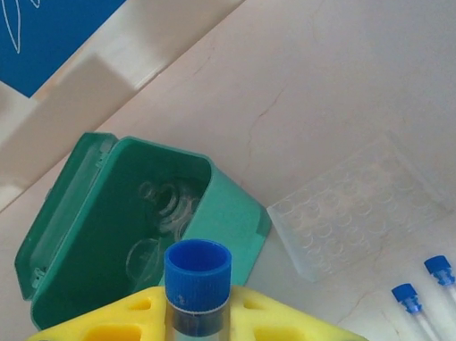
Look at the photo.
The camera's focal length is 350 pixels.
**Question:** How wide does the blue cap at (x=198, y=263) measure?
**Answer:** Approx. 0.015 m.

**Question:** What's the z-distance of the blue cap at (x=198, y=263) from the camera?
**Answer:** Approx. 0.084 m.

